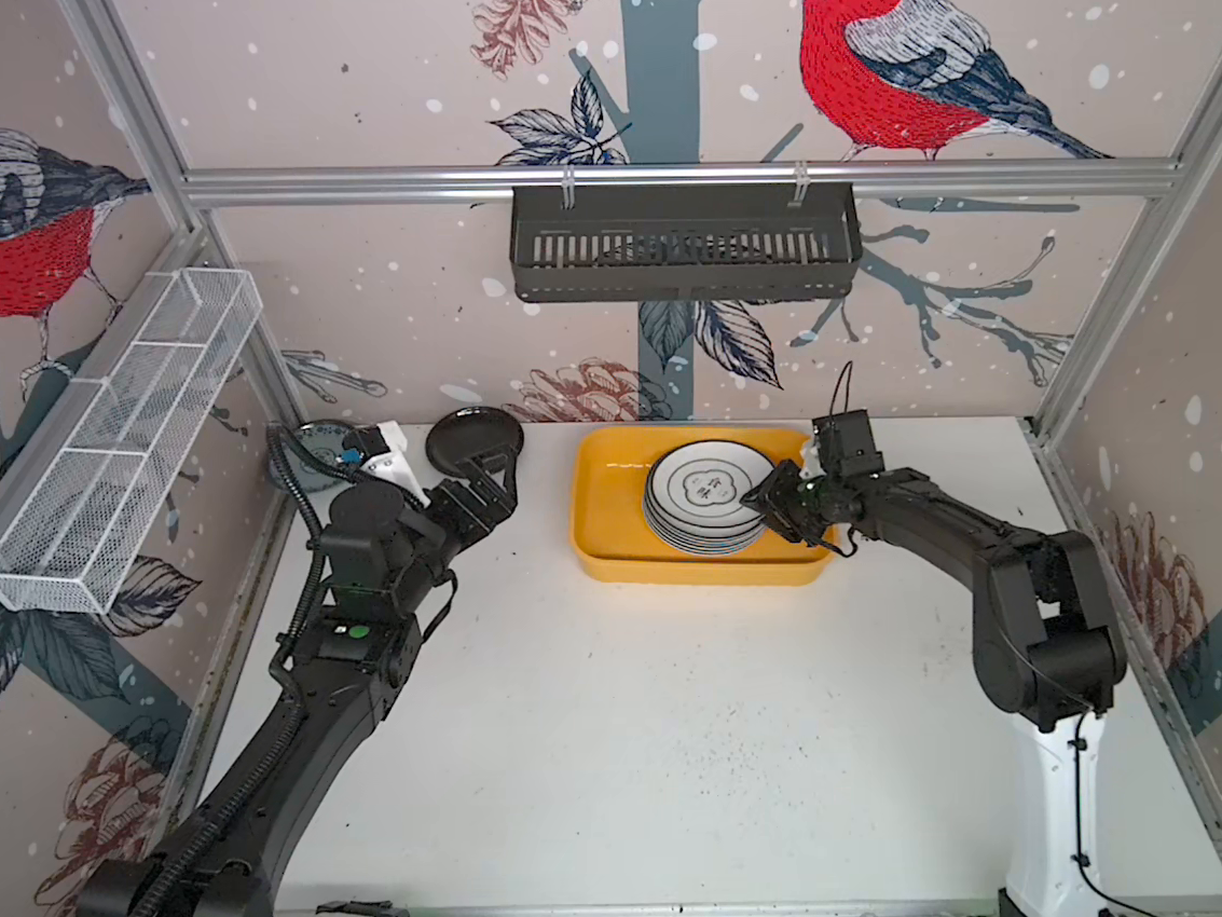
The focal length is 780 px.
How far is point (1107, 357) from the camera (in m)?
1.125
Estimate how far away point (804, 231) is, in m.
0.954
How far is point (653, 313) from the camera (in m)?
1.120
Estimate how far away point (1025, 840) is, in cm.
64.6
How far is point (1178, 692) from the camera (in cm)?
98.3
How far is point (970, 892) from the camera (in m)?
0.803
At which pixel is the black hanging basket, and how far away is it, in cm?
(630, 243), 107.6 cm
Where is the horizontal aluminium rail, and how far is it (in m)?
(515, 174), 0.956 m
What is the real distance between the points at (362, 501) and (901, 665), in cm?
67.8
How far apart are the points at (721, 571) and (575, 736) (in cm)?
27.6
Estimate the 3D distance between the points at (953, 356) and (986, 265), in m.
0.154
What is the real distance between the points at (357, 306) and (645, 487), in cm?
47.5
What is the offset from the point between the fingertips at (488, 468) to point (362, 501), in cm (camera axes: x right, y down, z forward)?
-6.4, 3.2, -18.8
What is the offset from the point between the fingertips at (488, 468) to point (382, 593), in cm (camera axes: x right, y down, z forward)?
-4.7, 10.4, -19.3
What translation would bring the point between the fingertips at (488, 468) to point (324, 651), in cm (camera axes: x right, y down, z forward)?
-8.5, 14.6, -21.1
